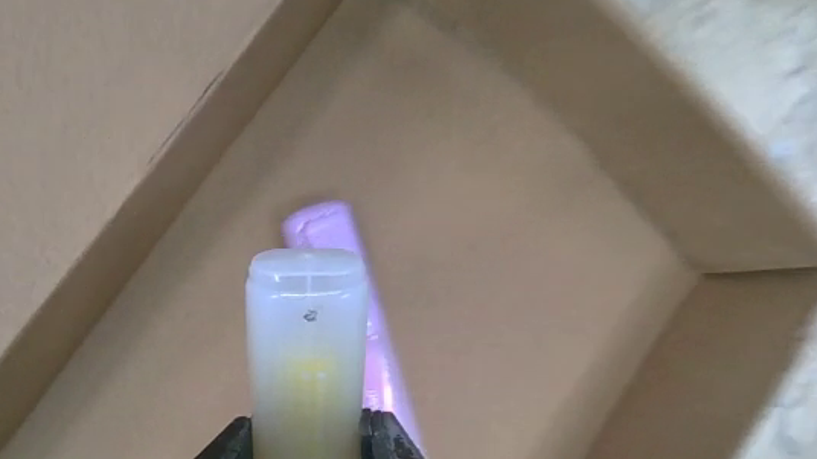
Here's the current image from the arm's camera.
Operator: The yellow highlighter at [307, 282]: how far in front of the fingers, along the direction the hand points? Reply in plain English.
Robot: The fingertips would draw level with the yellow highlighter at [307, 282] after a forward move of 0.5 cm.
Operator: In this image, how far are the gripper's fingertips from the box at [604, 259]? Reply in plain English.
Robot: The box at [604, 259] lies roughly 15.8 cm from the fingertips.
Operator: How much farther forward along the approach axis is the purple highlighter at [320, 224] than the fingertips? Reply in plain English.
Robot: Ignoring sideways offset, the purple highlighter at [320, 224] is ahead of the fingertips along the gripper's pointing direction by 7.7 cm.
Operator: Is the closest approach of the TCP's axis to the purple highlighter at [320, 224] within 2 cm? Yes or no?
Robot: yes
